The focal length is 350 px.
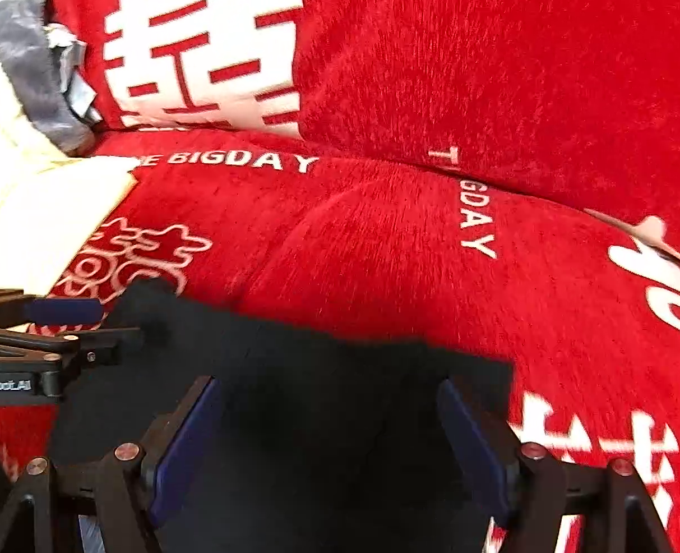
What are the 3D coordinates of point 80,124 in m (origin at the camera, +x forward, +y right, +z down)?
(0.426, -0.444, -0.270)

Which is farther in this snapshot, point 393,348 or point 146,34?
point 146,34

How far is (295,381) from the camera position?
15.8cm

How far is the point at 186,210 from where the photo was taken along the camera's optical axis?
34.4 cm

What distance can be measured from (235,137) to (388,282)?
31.7 centimetres

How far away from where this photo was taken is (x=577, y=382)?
0.201m

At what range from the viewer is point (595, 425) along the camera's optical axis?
177 millimetres

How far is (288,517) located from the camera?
120 mm

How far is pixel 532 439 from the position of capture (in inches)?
7.03

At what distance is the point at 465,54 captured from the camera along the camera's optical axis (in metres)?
0.257

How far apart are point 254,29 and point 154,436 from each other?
0.421 metres

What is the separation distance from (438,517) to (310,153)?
40.2 centimetres

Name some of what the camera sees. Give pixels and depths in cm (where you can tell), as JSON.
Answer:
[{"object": "pants", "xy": [338, 442], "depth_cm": 13.7}, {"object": "cream folded cloth", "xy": [29, 223]}, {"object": "red cover", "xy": [450, 77], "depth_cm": 27.8}]

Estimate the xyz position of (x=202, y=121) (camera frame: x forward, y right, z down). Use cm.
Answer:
(44.5, -20.1, -23.2)

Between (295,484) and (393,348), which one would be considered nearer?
(295,484)

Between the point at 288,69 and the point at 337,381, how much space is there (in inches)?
13.90

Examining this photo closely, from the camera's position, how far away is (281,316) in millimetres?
264

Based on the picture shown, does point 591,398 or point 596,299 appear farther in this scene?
point 596,299
